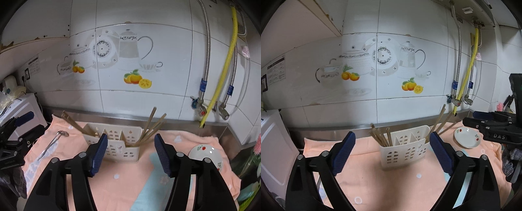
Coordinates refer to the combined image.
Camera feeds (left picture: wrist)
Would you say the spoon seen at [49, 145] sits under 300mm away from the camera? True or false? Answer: False
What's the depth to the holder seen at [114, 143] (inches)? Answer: 11in
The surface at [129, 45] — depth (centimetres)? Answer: 28cm
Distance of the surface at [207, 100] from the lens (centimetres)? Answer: 32cm
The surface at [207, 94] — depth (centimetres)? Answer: 31cm
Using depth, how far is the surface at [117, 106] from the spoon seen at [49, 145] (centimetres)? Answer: 42cm
